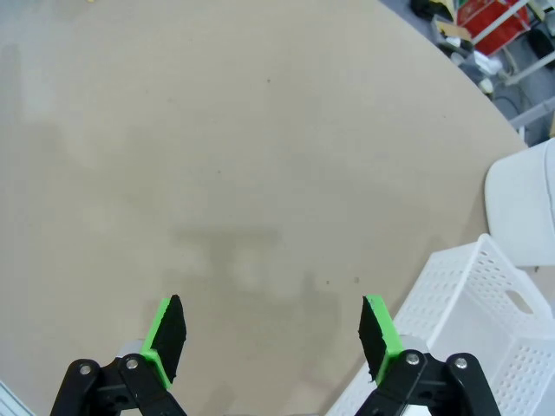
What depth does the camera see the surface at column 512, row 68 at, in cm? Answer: Roughly 156.5cm.
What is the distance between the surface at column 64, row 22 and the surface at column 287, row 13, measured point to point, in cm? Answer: Roughly 24.6cm.
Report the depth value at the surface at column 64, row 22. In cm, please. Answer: Roughly 23.8cm.
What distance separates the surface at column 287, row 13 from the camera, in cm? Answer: Roughly 28.5cm.
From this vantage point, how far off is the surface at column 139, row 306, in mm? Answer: Roughly 225mm.
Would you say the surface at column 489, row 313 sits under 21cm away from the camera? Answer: No.
